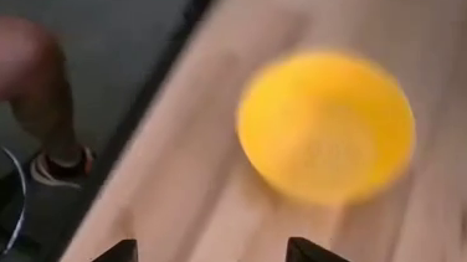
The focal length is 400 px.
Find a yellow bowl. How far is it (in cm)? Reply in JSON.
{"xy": [327, 123], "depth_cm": 32.8}
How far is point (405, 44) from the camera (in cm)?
35.0
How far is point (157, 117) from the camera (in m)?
0.362
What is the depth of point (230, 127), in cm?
34.6
